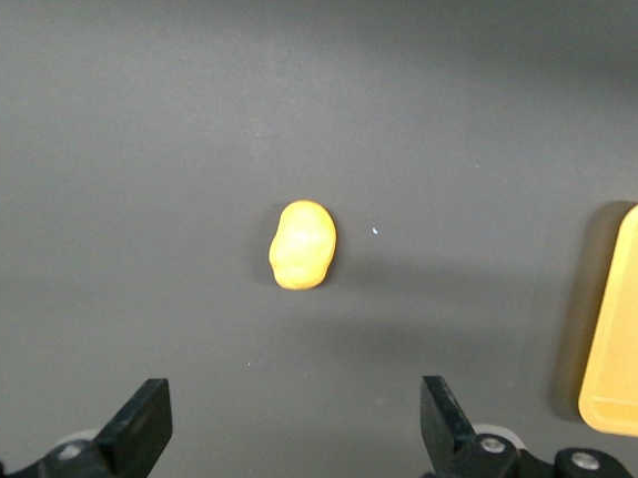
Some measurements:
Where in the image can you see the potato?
(302, 244)
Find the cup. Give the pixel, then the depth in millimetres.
No cup visible.
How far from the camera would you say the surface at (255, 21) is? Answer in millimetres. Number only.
443
